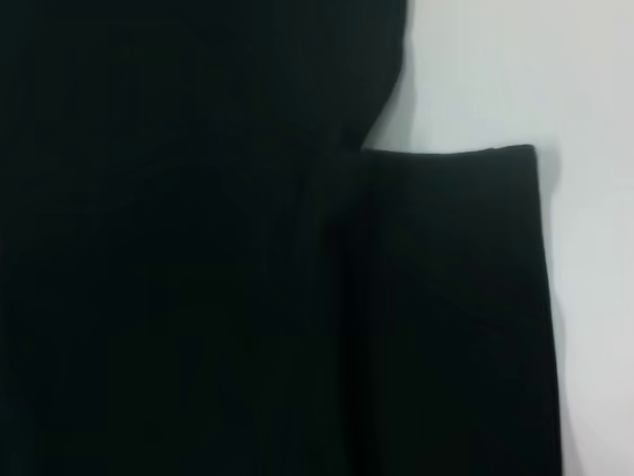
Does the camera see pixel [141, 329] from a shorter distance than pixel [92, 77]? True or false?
True
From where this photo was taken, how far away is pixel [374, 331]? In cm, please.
23.9
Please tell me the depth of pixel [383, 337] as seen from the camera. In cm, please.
23.7
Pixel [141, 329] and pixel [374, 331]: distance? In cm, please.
9.8
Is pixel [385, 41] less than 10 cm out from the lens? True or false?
False
